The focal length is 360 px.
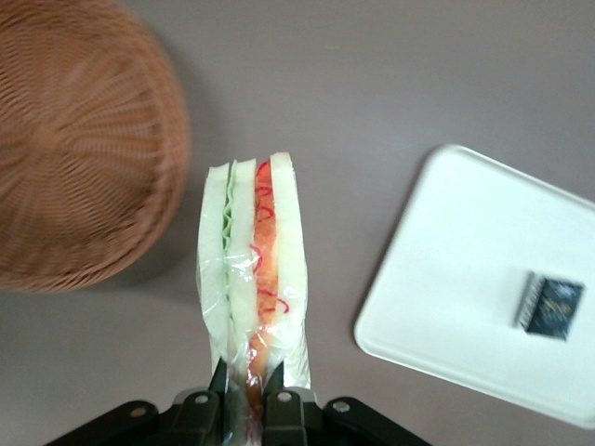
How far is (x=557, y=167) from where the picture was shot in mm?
422

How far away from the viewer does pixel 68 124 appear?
361 mm

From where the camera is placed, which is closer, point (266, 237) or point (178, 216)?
point (266, 237)

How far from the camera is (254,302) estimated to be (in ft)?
0.448

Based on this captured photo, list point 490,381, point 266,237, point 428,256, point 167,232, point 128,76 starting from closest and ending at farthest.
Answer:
point 266,237 → point 128,76 → point 167,232 → point 428,256 → point 490,381

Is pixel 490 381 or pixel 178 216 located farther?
pixel 490 381

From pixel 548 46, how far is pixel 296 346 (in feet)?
1.480

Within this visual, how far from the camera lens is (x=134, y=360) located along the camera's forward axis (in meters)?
0.427

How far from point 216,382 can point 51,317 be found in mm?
384

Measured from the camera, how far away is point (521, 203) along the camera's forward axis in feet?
1.398

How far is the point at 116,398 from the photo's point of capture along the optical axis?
43.4 centimetres

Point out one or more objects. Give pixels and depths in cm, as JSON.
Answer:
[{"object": "box", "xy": [548, 305], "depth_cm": 43.2}, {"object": "wrapped sandwich", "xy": [253, 269], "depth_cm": 14.0}, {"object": "basket", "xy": [75, 139], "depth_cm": 36.3}]

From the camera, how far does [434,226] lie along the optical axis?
0.422 meters

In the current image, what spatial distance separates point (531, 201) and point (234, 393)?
43.2cm

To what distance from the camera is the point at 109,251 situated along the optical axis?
14.15 inches

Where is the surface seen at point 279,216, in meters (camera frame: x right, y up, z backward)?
(-0.009, 0.004, -0.149)

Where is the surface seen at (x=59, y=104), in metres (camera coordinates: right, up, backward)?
(-0.240, 0.123, -0.357)

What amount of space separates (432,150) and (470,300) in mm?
191
